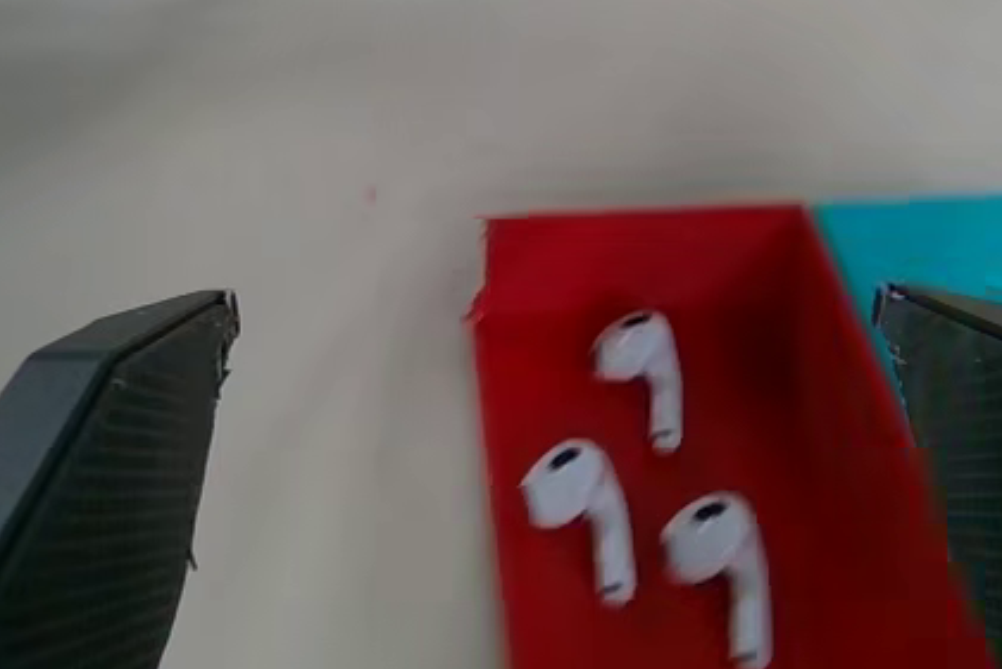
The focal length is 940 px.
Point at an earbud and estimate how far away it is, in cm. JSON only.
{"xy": [572, 482], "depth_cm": 17.7}
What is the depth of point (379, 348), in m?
0.214
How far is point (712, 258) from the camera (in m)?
0.209
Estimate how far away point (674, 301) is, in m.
0.217
